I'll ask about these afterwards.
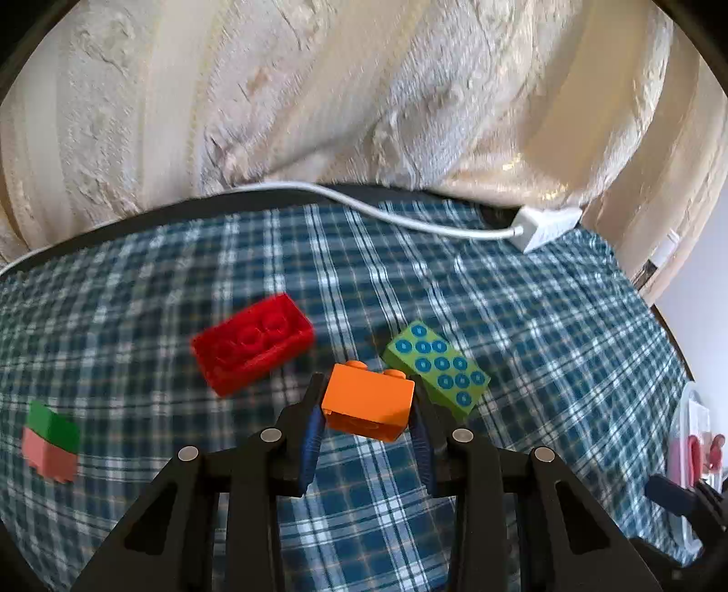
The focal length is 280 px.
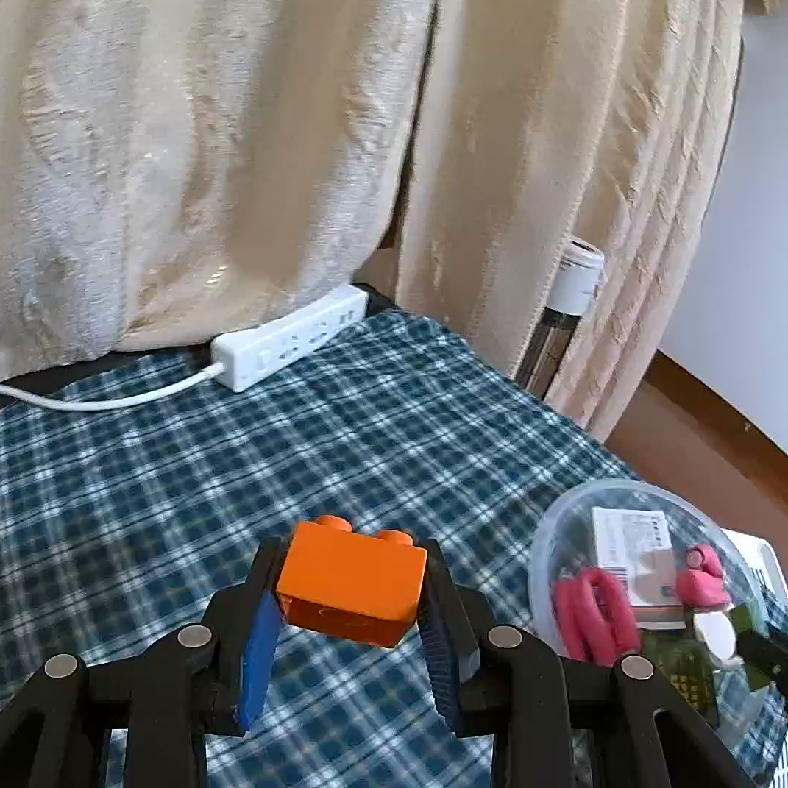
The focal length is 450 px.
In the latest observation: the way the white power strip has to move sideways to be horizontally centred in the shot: right.
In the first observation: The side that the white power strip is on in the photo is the right.
